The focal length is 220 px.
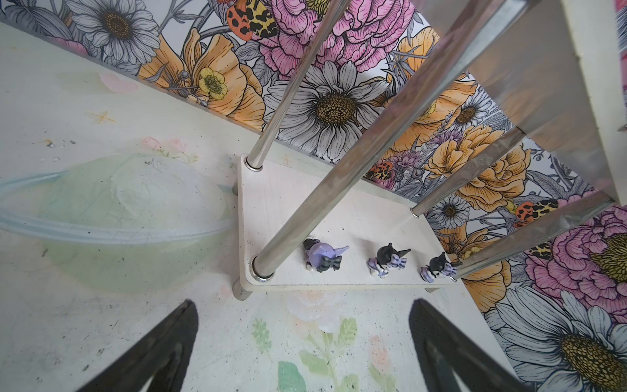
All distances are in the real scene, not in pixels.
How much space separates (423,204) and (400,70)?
0.315 m

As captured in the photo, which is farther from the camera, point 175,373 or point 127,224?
point 127,224

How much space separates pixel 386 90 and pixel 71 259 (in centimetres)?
61.8

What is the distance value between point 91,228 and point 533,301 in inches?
37.43

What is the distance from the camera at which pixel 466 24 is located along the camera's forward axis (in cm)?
10.1

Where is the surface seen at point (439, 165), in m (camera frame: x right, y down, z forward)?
(0.473, -0.076, 0.778)

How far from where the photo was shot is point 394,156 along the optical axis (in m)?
0.713

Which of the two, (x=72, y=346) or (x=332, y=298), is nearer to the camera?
(x=72, y=346)

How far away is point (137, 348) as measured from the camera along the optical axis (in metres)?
0.068

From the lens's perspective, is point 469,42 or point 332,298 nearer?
point 469,42

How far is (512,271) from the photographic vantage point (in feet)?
2.109

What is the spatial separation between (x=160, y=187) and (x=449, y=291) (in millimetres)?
692

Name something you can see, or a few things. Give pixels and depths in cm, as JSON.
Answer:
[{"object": "table", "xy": [101, 305], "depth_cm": 20.8}]

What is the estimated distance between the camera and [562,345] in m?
0.534

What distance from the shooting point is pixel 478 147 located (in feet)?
2.443

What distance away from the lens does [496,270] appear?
674mm

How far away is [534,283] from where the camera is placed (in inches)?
23.59

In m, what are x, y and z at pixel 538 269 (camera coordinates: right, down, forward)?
(0.636, 0.205, 0.601)
